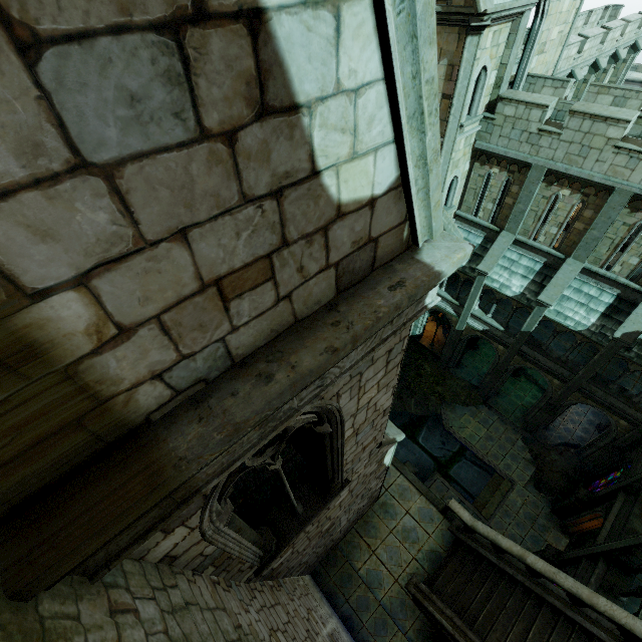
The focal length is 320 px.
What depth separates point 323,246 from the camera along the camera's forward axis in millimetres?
2088

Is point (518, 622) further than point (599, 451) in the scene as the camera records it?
No

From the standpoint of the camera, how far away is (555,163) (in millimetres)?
13469

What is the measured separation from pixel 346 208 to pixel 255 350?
3.68 ft

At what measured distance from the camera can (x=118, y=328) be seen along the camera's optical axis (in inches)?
57.8

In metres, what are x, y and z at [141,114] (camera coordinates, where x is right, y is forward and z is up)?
(-0.61, 1.09, 0.70)

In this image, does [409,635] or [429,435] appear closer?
[409,635]

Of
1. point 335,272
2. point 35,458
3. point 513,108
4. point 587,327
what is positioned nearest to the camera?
point 35,458

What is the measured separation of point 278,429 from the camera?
8.45 ft

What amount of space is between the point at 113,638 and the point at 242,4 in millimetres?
3195

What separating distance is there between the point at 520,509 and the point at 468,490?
104 inches

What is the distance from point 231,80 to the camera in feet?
3.99

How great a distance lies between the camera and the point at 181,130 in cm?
119

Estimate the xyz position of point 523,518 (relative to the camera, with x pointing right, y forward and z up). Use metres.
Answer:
(11.11, 17.64, -10.83)

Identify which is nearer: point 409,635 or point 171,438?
point 171,438

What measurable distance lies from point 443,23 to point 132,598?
56.0 ft

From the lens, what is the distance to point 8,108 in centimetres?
89

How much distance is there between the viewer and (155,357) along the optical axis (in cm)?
168

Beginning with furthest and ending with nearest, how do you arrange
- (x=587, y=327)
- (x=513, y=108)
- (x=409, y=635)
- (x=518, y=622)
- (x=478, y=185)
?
(x=478, y=185), (x=587, y=327), (x=513, y=108), (x=409, y=635), (x=518, y=622)

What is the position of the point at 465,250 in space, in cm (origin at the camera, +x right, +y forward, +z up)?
(131, 290, 64)

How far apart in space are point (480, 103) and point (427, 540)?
1809 cm

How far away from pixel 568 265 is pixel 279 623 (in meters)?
17.2

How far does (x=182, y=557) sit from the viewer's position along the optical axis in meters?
3.41
